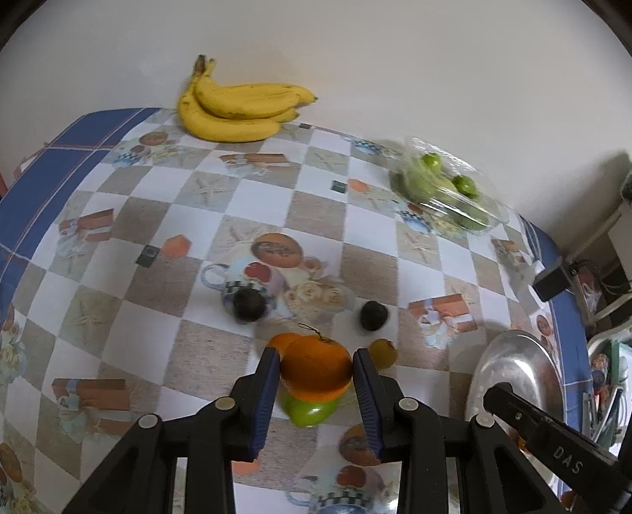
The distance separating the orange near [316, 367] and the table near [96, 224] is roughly 0.297 m.
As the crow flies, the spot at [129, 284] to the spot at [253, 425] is 0.211 m.
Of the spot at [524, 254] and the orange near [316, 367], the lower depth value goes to the orange near [316, 367].
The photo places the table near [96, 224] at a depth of 0.226 m.
